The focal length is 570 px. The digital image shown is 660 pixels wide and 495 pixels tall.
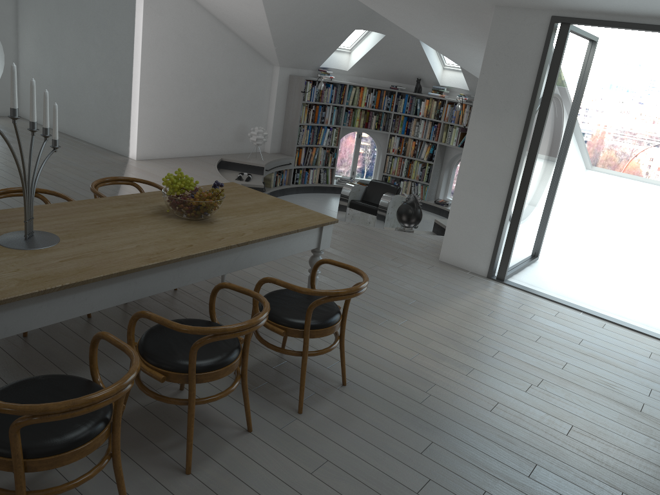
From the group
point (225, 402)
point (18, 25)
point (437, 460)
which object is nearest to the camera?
point (437, 460)

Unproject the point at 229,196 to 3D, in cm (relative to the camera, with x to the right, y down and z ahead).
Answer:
(-70, -23, 394)

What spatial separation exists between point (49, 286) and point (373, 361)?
6.82 feet

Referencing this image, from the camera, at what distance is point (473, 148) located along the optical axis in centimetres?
543

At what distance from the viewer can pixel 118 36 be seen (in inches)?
309

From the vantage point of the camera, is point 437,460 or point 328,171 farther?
point 328,171

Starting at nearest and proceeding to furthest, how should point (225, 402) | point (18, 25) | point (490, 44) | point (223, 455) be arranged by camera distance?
point (223, 455)
point (225, 402)
point (490, 44)
point (18, 25)

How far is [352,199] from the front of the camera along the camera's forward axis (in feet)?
29.1

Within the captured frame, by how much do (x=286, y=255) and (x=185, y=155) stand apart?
18.6ft

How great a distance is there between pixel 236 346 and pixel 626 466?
2.16 meters

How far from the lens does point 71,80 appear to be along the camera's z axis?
8.71m

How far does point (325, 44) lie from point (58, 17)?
13.3 feet

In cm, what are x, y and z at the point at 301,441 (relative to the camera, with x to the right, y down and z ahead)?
(-14, 105, 283)

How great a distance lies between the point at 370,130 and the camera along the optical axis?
1056cm

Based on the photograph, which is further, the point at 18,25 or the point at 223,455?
the point at 18,25

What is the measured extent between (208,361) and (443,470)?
4.17 feet

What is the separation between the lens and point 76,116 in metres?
8.77

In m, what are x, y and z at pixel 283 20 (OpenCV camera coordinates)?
(-0.63, -2.89, 7.85)

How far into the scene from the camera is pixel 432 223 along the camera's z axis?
386 inches

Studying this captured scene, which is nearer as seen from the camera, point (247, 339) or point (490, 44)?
point (247, 339)

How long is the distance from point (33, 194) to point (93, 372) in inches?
36.9

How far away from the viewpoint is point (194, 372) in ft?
7.95

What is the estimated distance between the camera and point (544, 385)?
3723mm
